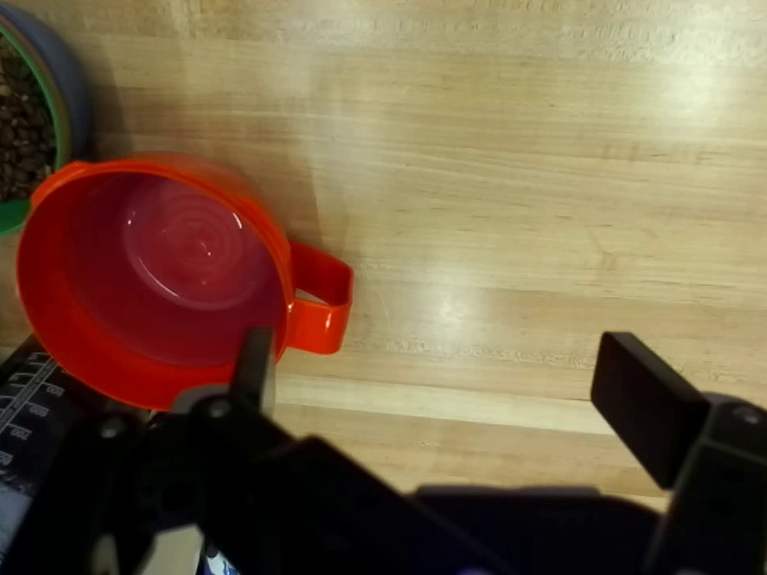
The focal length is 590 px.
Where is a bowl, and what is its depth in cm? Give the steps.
Pixel: (65, 327)
Opposite edges: (20, 240), (343, 335)
Size in pixels = √((343 − 20)² + (335 − 240)²) = 337 px
Physical size ≈ 16.6 cm
Distance = focal length × physical size / size in pixels = 590 × 16.6 / 337 = 29.1 cm
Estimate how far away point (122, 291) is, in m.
0.35
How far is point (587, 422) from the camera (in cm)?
39.1
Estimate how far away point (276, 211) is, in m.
0.34
